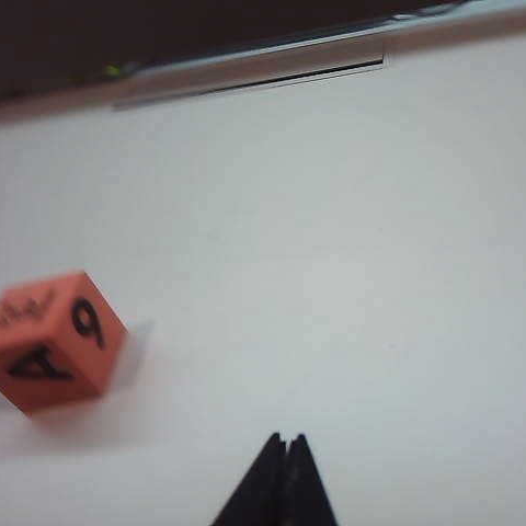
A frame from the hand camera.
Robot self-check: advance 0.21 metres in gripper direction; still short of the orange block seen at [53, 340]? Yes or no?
no
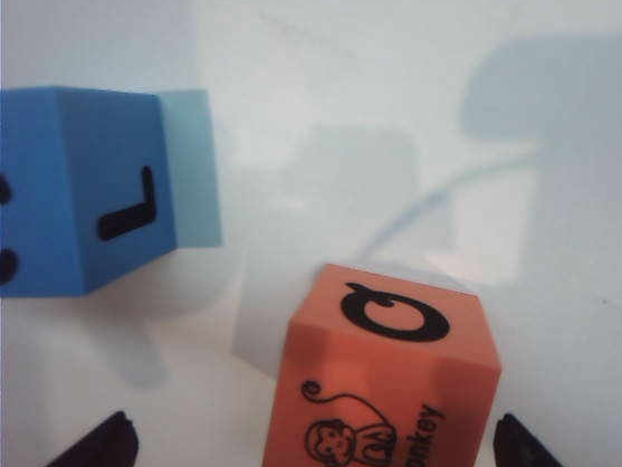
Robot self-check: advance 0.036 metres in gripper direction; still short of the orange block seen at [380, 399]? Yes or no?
no
